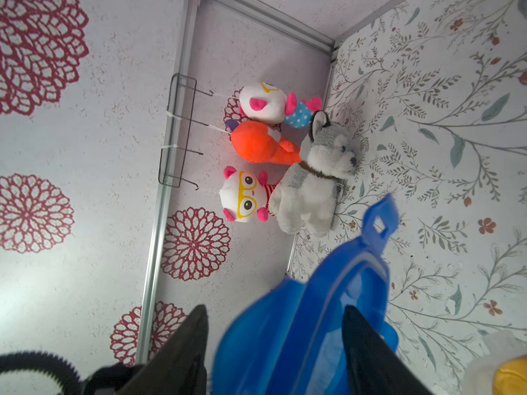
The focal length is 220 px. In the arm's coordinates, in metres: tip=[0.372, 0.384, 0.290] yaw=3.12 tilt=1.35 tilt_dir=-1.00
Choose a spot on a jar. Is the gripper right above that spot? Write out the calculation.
Jar: pixel (525, 369)
Going straight down, the gripper lands at: (376, 319)
Error right in the image ≈ 0.009 m
Error up in the image ≈ -0.023 m
Image right, in the arm's axes = (cos(yaw), sin(yaw)) = (cos(3.12), sin(3.12)) = (-1.000, 0.022)
Image up, in the arm's axes = (-sin(yaw), cos(yaw)) = (-0.022, -1.000)
Move = error right · image right + error up · image up = 0.009 · (-1.000, 0.022) + (-0.023) · (-0.022, -1.000) = (-0.008, 0.023) m
Target = tip + move = (0.372, 0.384) + (-0.008, 0.023) = (0.364, 0.407) m
Length of the move = √((-0.008)² + 0.023²) = 0.024 m
Lined up (within 0.02 m)? 0.024 ≥ 0.02, so no
